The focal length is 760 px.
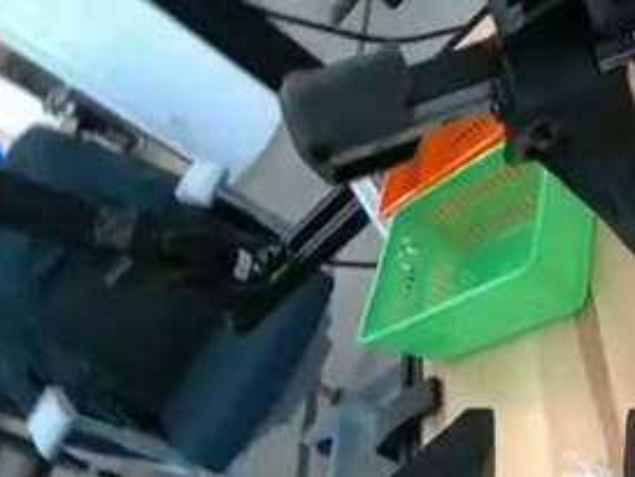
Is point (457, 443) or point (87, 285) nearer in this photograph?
point (457, 443)

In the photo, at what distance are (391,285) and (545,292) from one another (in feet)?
0.430

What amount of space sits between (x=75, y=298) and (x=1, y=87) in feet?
11.526

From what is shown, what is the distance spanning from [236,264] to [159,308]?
3.731 feet

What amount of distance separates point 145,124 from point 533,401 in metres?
4.362

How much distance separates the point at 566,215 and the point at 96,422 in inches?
61.87

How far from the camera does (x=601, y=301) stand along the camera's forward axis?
388 millimetres

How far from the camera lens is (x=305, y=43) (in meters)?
0.629

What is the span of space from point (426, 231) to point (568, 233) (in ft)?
0.468

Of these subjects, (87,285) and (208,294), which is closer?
(208,294)

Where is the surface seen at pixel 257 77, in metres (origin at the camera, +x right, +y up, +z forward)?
(-0.043, 0.126, 0.637)

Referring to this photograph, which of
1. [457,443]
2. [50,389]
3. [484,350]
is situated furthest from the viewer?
[50,389]

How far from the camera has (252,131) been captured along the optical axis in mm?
4748

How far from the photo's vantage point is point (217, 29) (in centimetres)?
61.0

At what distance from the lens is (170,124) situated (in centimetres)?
461.3

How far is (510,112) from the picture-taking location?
19.5 cm

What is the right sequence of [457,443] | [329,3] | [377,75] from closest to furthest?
[457,443]
[377,75]
[329,3]

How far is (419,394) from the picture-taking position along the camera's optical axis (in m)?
0.476

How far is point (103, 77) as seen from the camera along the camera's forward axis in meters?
4.482

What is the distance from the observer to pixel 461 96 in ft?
0.677

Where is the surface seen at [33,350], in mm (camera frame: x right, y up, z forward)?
(-614, -255, 1837)

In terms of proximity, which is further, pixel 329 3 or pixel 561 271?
pixel 329 3

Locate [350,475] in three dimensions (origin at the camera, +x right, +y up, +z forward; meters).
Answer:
(0.086, -0.630, 1.994)
